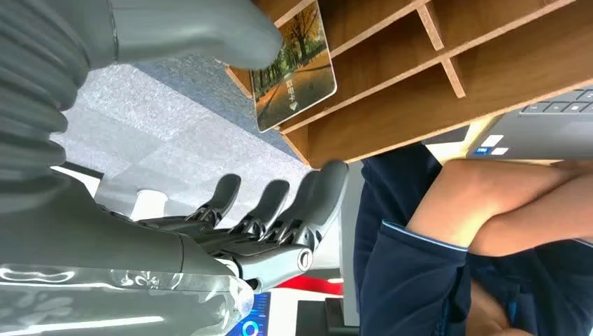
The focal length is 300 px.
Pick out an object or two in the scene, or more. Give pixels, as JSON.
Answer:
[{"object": "organizer", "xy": [455, 92]}, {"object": "card", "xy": [294, 66]}]

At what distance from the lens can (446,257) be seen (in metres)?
0.35

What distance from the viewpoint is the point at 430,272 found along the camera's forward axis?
0.36 meters
